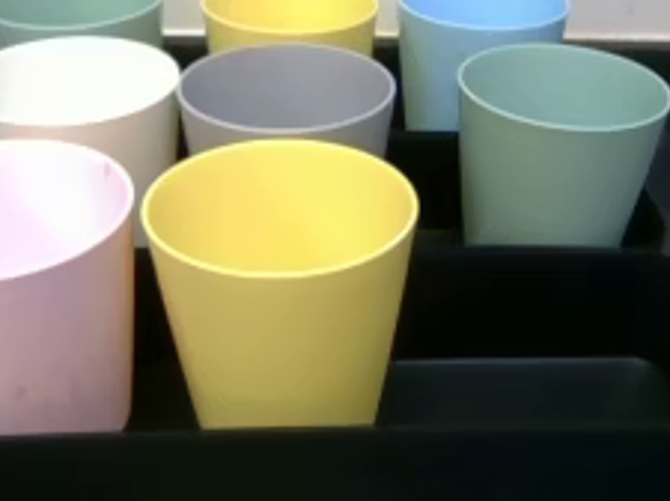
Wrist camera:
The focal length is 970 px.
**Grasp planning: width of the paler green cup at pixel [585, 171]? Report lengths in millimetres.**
70 mm

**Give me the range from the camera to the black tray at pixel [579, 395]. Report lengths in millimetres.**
348 mm

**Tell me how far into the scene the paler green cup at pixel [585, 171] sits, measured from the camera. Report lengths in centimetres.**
34.1 cm

